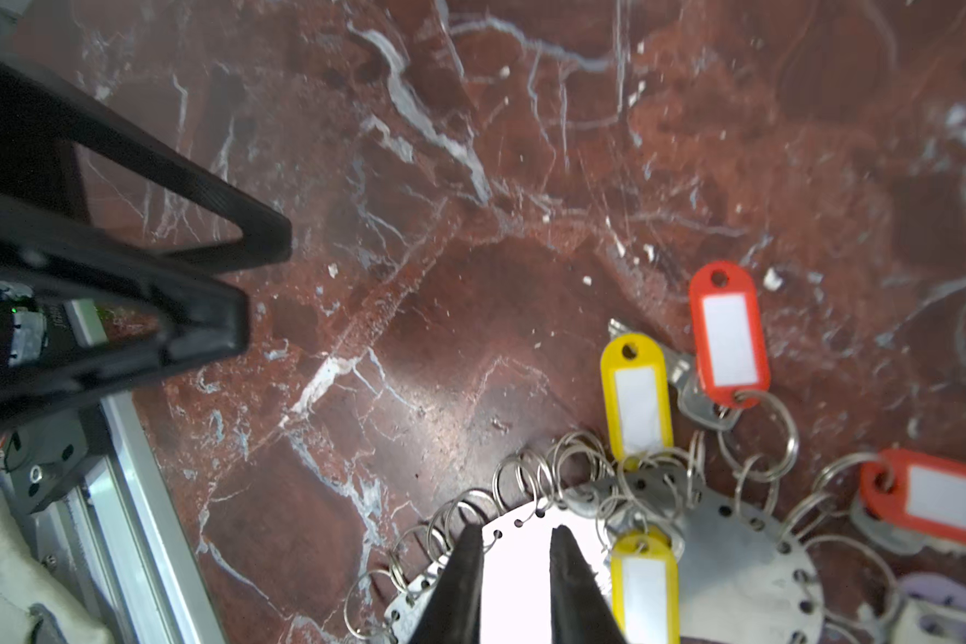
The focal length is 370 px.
When packing items in order from the camera's right side to its left side, would the gripper be packed before the yellow key at (632, 358)?

No.

To grab the yellow key at (632, 358), should the gripper head right or left in the camera's view?

Right.

In a selfie-style mirrored version of this photo, is the tag at (723, 297) on the right side?

No.

